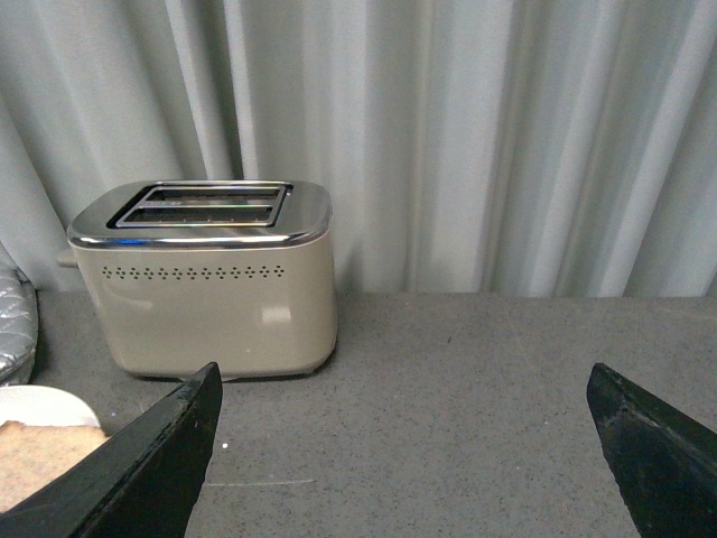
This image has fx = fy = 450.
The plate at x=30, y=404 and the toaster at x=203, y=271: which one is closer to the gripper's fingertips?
The toaster

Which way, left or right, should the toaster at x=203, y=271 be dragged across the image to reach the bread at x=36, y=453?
Left

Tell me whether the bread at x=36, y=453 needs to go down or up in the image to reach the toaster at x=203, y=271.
Up

